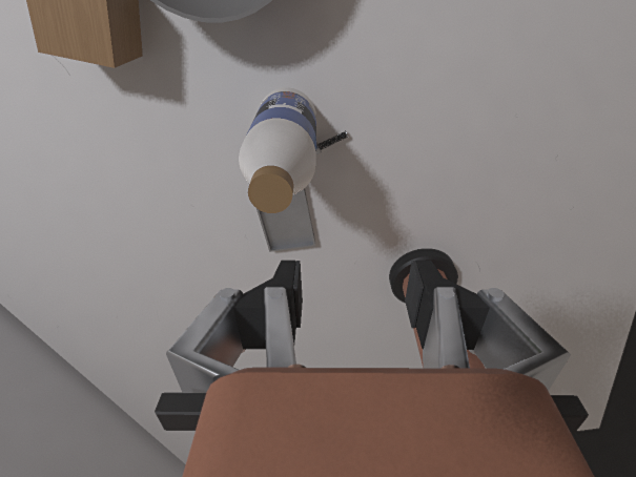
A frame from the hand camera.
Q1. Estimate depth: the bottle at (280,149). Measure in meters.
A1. The bottle at (280,149) sits about 0.256m away.

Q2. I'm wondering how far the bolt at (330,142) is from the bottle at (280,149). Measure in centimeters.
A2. Around 13.9cm.

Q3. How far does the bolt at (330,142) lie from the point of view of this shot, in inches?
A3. That's 15.1in.

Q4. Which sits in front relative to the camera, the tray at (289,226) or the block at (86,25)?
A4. Should be the block.

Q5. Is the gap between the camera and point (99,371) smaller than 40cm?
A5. nope

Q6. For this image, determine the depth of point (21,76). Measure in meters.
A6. 0.356m or so.

